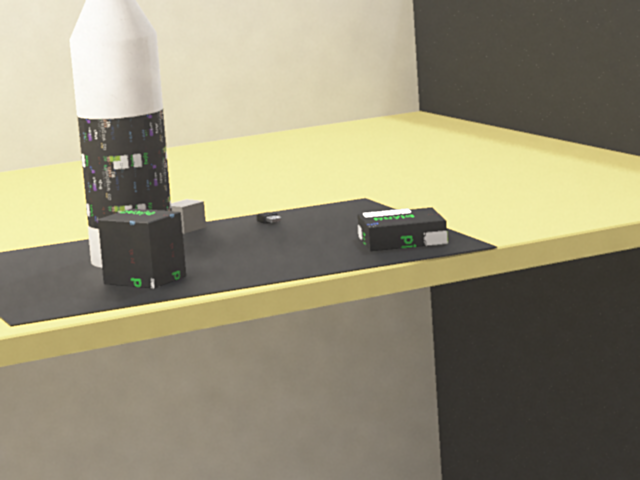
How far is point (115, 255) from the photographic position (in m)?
1.994

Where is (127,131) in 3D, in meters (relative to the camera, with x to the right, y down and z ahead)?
(-0.194, -0.109, 2.047)

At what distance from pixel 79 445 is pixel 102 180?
33.77 inches

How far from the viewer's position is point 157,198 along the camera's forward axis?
2.075m

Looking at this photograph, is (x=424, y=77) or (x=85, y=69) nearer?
(x=85, y=69)

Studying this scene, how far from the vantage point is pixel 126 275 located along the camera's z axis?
78.41 inches

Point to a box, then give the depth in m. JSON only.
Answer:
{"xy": [402, 228], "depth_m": 2.071}

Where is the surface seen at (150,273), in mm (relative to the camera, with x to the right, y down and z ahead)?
(-164, 33, 1974)

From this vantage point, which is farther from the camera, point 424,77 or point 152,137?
point 424,77

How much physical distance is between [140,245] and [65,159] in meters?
0.815

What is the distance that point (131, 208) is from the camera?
2.063 metres

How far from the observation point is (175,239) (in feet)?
6.563

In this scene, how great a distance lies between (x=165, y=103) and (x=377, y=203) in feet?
1.932

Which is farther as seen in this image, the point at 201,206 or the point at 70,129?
the point at 70,129

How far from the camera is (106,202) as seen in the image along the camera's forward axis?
2065mm

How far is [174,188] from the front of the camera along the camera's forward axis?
2514 mm

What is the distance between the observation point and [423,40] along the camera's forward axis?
116.16 inches

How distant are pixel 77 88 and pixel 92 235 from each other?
15.2cm
